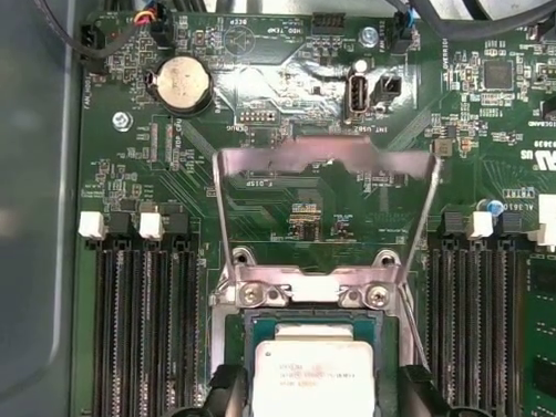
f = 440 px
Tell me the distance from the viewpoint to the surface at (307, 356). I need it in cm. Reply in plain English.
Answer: The camera is separated from the surface at (307, 356) by 15.6cm.
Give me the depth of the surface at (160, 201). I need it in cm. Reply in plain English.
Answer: Along the camera's viewing axis, the surface at (160, 201) is 16.9cm out.
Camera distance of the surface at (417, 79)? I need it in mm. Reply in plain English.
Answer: The distance between the lens and the surface at (417, 79) is 170mm.
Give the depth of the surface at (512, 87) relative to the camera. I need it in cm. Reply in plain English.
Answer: Seen from the camera, the surface at (512, 87) lies at a depth of 16.8cm.
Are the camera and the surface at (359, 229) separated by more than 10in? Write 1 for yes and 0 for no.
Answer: 0
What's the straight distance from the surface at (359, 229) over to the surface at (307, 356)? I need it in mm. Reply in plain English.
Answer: Taking depth into account, the surface at (359, 229) and the surface at (307, 356) are 51mm apart.
